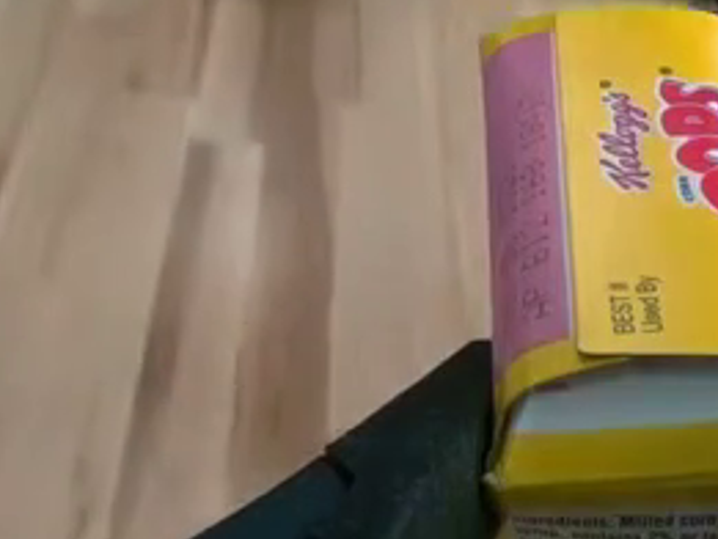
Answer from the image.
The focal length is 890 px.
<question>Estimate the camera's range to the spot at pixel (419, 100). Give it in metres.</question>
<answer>0.615m</answer>
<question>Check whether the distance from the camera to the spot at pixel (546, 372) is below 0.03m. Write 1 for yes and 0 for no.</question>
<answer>0</answer>
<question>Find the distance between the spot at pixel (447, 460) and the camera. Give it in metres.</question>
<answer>0.078m</answer>
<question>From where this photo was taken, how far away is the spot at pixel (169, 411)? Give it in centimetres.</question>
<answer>45.2cm</answer>
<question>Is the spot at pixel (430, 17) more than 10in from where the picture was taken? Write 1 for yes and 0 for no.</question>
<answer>1</answer>
